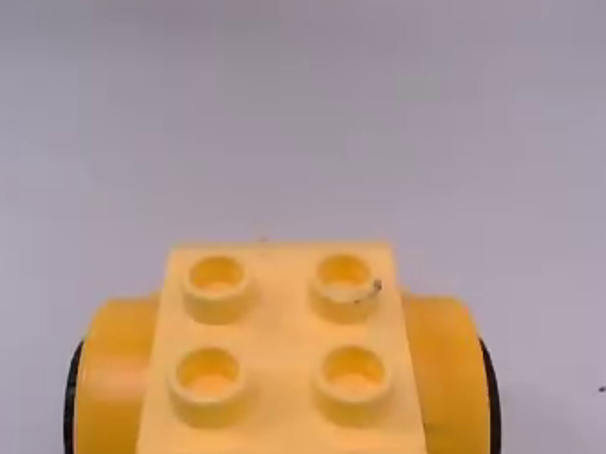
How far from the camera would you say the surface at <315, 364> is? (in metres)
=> approx. 0.082 m
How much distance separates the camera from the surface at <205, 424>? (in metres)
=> approx. 0.078 m
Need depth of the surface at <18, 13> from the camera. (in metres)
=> approx. 0.289 m
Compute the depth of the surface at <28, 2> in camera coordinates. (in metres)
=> approx. 0.297 m
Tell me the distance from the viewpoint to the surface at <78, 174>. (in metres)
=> approx. 0.197 m
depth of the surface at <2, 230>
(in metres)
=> approx. 0.177 m
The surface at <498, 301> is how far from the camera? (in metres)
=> approx. 0.158 m
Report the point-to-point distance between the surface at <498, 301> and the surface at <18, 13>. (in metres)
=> approx. 0.227 m
